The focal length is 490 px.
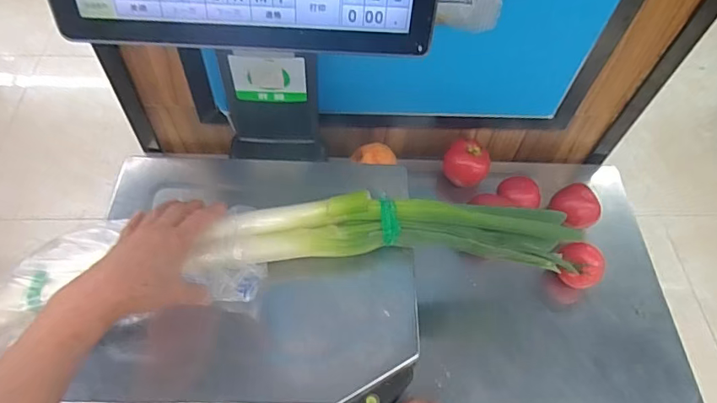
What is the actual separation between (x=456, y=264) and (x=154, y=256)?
421 millimetres

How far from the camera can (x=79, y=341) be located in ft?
1.155

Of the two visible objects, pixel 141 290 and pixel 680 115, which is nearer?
pixel 141 290

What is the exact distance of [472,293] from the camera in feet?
2.237

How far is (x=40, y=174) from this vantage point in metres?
1.695

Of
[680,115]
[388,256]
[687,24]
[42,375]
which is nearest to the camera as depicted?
[42,375]

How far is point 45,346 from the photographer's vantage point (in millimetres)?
338

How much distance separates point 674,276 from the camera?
156.0cm

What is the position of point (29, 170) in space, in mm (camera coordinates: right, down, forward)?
(-1151, -108, 1696)

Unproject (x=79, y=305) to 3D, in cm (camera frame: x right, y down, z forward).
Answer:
(-20.8, 7.8, 36.2)

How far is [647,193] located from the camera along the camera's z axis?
5.767 ft

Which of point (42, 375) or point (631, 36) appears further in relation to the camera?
point (631, 36)

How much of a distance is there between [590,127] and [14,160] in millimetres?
1838

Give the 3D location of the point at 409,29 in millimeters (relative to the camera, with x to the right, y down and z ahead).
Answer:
(48, -163, 461)

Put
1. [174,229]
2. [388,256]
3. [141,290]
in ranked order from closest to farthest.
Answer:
[141,290] < [174,229] < [388,256]

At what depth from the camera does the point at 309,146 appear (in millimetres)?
722

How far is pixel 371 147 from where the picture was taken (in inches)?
29.44

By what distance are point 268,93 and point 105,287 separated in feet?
1.056

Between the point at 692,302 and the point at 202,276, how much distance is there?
158.9 centimetres

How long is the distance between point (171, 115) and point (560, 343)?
650 millimetres

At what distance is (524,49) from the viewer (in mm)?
709

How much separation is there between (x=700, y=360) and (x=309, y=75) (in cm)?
151.9

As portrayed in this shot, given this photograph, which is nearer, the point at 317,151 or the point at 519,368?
the point at 519,368
